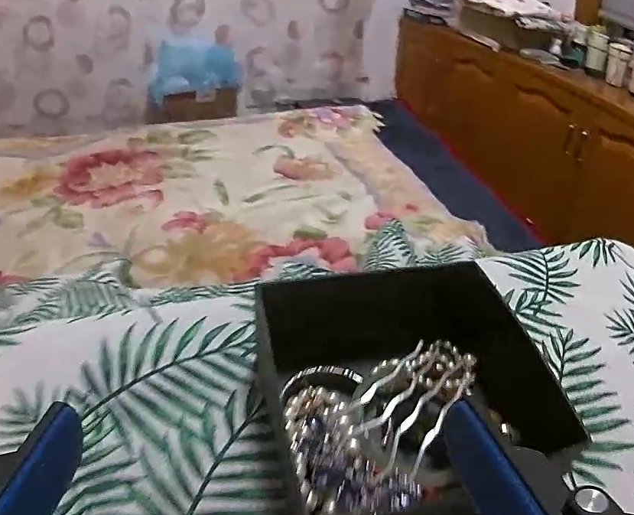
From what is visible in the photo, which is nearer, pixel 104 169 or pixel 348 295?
pixel 348 295

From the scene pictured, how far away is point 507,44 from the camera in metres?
1.515

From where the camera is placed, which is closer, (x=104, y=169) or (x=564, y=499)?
(x=564, y=499)

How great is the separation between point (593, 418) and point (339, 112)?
1289 millimetres

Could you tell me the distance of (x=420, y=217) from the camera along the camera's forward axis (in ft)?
3.131

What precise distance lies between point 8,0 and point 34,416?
6.274 feet

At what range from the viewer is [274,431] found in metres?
0.211

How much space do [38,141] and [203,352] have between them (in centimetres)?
120.1

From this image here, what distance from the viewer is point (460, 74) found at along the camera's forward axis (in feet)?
5.771

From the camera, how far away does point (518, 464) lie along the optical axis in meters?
0.083

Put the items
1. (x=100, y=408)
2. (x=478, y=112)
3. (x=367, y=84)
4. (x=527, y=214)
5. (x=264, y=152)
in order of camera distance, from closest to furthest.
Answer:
1. (x=100, y=408)
2. (x=264, y=152)
3. (x=527, y=214)
4. (x=478, y=112)
5. (x=367, y=84)

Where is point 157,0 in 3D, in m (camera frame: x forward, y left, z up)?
(1.646, 0.623, 1.066)

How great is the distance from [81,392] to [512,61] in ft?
5.579

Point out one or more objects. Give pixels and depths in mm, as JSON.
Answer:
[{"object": "wooden cabinet", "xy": [611, 151], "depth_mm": 1181}, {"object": "black open box", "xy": [534, 366], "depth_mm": 208}, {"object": "floral quilt", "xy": [152, 205], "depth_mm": 932}, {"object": "silver hair comb", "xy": [420, 381], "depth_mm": 228}]

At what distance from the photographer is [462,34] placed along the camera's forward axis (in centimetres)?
171.3

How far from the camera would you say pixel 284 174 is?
1.079m

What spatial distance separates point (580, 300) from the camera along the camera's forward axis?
329mm

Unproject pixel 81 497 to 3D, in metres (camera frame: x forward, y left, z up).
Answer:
(0.182, 0.109, -0.114)
